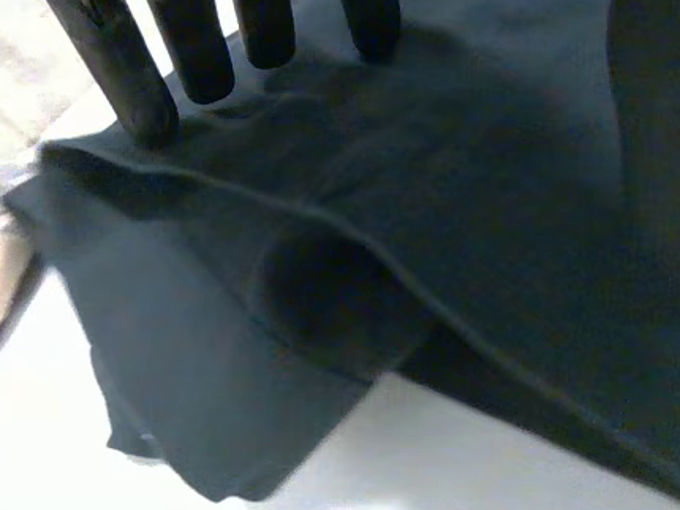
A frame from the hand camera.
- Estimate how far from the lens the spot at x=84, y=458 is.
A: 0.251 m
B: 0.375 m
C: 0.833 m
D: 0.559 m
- A: 0.251 m
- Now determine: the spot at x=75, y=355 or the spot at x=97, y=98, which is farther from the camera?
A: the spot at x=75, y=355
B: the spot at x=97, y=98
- B: the spot at x=97, y=98
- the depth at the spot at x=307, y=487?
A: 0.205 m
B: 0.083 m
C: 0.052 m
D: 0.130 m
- A: 0.205 m
